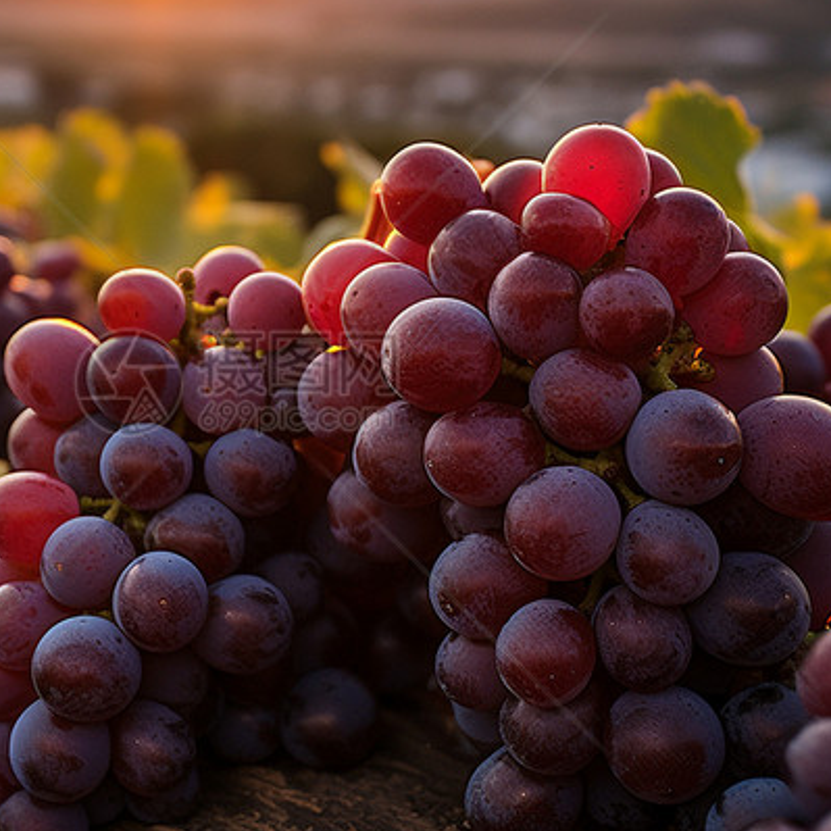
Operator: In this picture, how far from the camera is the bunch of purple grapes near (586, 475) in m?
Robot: ~0.237 metres
